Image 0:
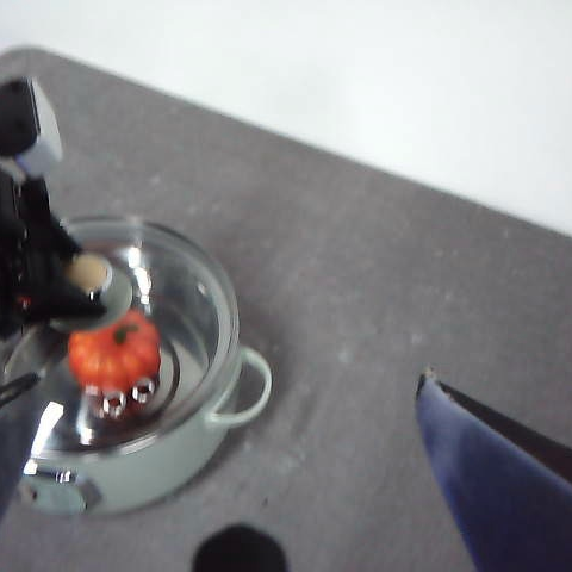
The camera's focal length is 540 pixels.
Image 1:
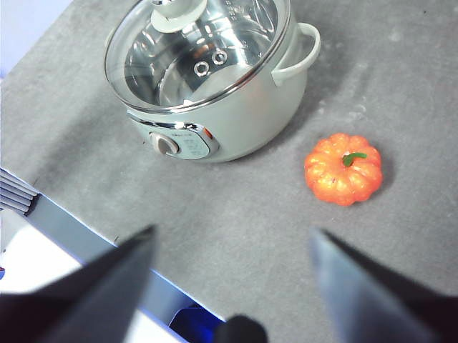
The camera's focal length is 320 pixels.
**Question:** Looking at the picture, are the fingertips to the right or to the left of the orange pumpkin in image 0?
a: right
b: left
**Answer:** a

